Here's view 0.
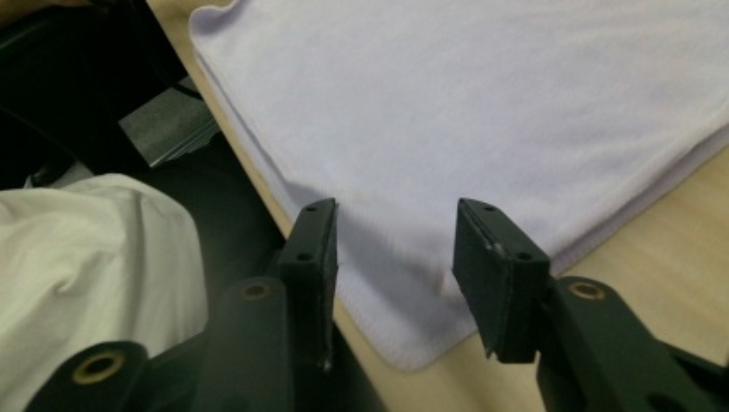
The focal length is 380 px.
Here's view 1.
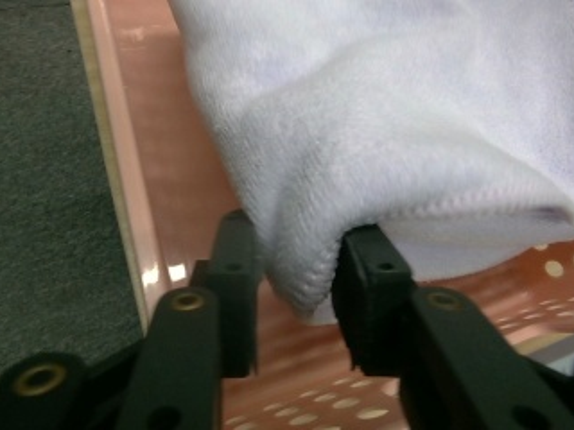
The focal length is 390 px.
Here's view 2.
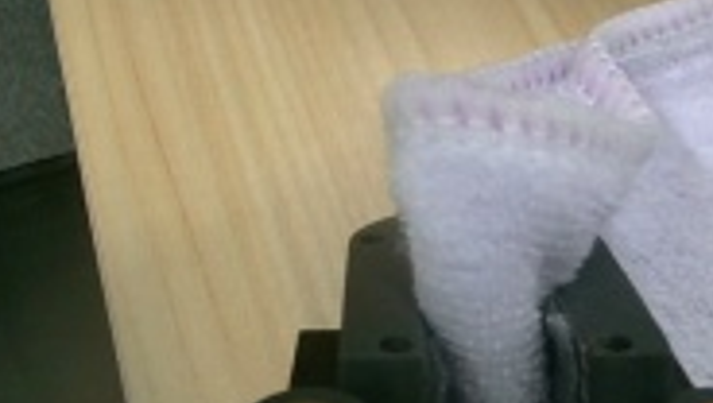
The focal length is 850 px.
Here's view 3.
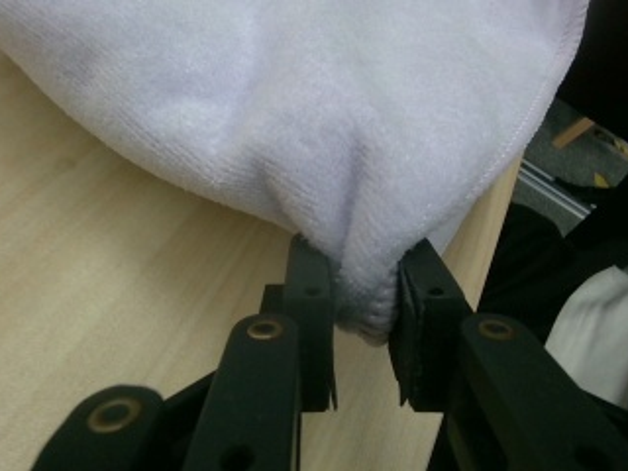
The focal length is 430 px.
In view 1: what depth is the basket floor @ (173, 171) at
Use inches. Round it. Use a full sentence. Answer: The z-distance from the camera to the basket floor @ (173, 171) is 8 in.
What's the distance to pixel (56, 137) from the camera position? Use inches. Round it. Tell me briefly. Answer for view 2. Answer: Along the camera's viewing axis, pixel (56, 137) is 43 in out.
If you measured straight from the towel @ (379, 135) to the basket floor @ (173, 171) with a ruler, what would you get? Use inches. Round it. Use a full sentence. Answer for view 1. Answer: The real-world distance between the towel @ (379, 135) and the basket floor @ (173, 171) is approximately 5 in.
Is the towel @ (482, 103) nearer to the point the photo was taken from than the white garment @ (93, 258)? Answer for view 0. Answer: yes
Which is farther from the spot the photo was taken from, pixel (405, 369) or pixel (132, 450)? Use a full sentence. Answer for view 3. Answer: Between pixel (132, 450) and pixel (405, 369), the one that lies farther from the camera is pixel (405, 369).
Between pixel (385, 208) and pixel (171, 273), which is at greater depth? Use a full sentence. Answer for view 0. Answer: Looking at pixel (385, 208) and pixel (171, 273), the one further back is pixel (171, 273).
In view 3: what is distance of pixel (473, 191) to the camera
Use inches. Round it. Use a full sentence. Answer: From where the picture was taken, pixel (473, 191) is about 4 in away.
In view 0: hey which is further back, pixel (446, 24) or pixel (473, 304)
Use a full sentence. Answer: In terms of distance to the camera, between pixel (446, 24) and pixel (473, 304) the larger belongs to pixel (446, 24).
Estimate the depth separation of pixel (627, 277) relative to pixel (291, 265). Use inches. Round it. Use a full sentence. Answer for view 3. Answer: The depth offset of pixel (627, 277) relative to pixel (291, 265) is 8 in.
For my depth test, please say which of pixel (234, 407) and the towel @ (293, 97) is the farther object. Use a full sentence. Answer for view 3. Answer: For pixel (234, 407) versus the towel @ (293, 97), the deeper object is the towel @ (293, 97).
